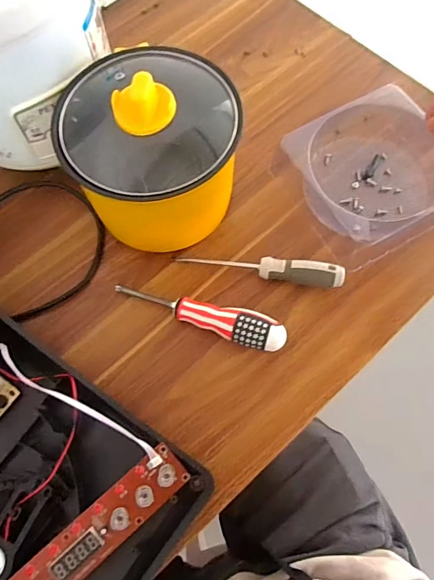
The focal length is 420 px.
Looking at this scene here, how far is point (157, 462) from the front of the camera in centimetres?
34.2

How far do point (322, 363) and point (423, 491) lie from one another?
0.354 m

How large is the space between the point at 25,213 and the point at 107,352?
0.201m

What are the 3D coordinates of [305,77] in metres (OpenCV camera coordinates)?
(0.116, -0.278, 0.571)

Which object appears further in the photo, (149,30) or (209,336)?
(149,30)

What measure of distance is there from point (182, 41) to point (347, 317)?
17.75 inches

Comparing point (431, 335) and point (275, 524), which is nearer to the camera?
point (275, 524)

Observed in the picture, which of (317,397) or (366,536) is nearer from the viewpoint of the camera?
(317,397)

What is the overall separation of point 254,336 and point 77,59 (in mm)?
318

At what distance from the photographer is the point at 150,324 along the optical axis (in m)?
0.446

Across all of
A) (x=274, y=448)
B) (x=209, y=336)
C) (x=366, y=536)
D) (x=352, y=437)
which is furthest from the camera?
(x=352, y=437)

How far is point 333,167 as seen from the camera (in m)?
0.513

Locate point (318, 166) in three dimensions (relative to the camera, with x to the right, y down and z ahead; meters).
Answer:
(0.122, -0.148, 0.514)

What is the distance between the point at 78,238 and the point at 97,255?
0.031 m

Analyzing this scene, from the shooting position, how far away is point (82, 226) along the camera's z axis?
1.586ft

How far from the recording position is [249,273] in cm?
45.9

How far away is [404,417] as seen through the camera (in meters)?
0.641

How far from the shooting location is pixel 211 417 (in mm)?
411

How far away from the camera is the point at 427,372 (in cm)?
62.7

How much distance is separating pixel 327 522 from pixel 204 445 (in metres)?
0.219

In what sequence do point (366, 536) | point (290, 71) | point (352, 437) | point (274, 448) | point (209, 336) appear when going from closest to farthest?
point (274, 448) → point (209, 336) → point (366, 536) → point (290, 71) → point (352, 437)

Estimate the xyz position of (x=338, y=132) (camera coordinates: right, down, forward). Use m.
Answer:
(0.152, -0.196, 0.538)

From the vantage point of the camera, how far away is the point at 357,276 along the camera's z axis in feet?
1.508
